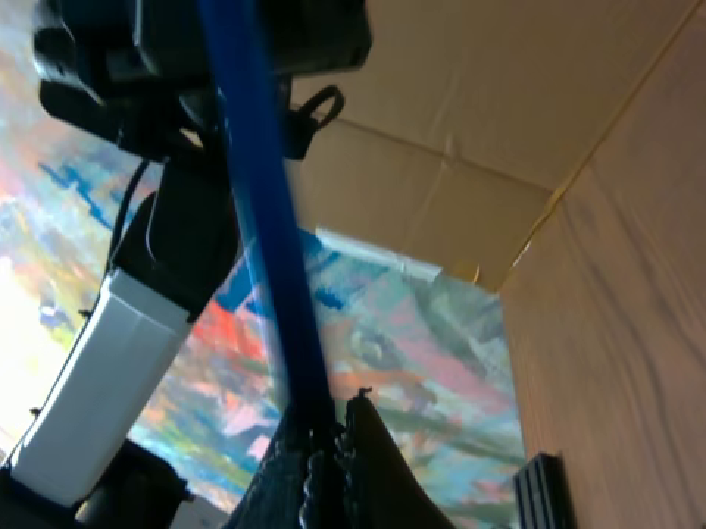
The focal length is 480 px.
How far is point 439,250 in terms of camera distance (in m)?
0.84

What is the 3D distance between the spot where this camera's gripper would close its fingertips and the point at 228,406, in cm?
125.8

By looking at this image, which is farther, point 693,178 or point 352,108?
point 352,108

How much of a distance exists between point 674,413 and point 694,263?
13.3 centimetres

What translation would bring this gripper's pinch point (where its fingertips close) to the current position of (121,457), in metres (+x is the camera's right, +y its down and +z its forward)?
(-0.169, 0.114, 0.256)

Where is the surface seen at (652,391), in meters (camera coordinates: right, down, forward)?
(0.264, 0.113, 0.442)

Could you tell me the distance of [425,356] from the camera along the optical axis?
3.341 feet

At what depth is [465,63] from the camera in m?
0.65

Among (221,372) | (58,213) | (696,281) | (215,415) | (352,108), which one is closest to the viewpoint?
(696,281)

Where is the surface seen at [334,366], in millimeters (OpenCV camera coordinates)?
(-44, 233, 1091)

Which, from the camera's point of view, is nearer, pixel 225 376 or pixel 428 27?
pixel 428 27

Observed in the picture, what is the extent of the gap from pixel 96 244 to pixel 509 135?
0.83 metres

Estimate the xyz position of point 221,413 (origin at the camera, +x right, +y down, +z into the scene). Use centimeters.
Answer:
(-36.3, 41.0, 128.8)

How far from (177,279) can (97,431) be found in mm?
119

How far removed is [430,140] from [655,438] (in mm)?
471

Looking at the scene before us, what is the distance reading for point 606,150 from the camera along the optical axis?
655 millimetres

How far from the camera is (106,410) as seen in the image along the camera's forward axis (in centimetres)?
27.5

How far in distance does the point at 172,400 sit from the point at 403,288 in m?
0.77

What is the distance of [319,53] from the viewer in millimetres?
152

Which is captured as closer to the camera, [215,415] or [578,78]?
[578,78]

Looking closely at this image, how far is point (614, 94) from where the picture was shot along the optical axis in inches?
25.35

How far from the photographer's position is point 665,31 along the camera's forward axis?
592mm

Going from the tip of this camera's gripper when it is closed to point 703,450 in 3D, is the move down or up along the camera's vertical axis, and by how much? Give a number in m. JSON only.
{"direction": "down", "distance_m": 0.104}

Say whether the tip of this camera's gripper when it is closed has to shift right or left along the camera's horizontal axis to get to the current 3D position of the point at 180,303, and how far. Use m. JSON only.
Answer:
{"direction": "left", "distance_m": 0.085}

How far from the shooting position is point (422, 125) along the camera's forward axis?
712 millimetres

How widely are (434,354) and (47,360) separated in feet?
3.49

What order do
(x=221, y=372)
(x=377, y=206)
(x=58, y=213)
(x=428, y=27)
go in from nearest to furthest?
(x=428, y=27)
(x=377, y=206)
(x=58, y=213)
(x=221, y=372)
